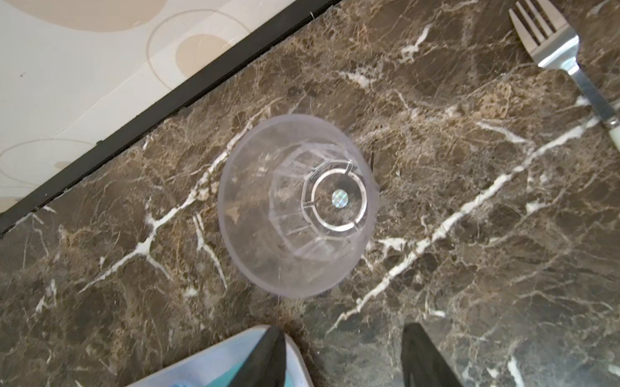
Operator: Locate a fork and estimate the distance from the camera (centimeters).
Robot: (618, 125), 15 centimetres
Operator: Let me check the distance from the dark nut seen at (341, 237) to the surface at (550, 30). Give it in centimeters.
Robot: I don't see a dark nut.
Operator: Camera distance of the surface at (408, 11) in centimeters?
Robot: about 20 centimetres
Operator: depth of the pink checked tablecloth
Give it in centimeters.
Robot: I'd need a view that shows the pink checked tablecloth, and this one doesn't.
